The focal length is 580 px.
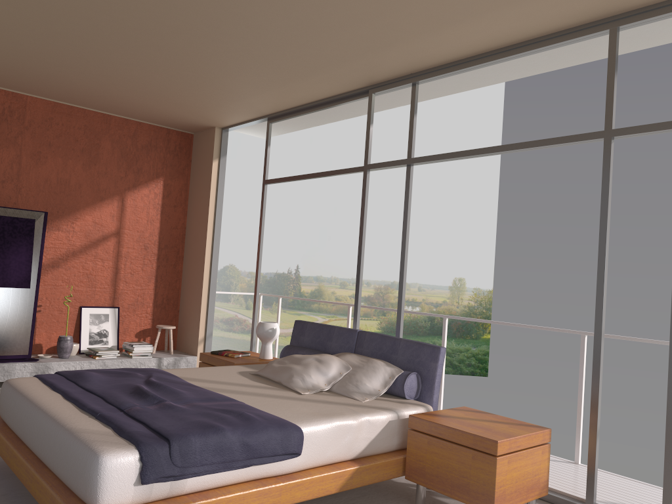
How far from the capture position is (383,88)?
5260mm

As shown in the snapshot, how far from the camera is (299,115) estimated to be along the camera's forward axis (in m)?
6.27

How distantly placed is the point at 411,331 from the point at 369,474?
21173 mm

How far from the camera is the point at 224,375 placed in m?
4.40

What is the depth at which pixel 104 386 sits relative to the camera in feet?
11.8

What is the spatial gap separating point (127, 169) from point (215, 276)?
67.1 inches

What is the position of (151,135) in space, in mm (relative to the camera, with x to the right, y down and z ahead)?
(-2340, -1481, 7397)

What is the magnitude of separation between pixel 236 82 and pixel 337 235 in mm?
18813

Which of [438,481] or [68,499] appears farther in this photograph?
[438,481]

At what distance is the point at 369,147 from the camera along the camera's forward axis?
5348 mm

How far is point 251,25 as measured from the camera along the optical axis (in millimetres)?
4245

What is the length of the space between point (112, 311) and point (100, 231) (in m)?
0.97

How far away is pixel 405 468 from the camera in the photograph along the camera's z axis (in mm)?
3577

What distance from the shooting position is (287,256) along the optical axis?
24.2 metres

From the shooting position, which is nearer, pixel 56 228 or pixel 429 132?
pixel 56 228

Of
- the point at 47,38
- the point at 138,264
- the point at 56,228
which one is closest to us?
the point at 47,38

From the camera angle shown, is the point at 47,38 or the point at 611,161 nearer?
the point at 611,161

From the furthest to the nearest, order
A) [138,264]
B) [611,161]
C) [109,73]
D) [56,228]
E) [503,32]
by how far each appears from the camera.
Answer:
[138,264], [56,228], [109,73], [503,32], [611,161]

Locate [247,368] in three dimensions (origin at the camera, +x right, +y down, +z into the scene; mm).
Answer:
(-728, 961, 4800)

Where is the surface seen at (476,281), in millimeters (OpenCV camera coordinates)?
(5907, 1253, 24421)

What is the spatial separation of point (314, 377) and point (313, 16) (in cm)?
251

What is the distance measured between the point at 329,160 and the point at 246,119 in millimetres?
17695

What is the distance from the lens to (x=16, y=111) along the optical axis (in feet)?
20.9
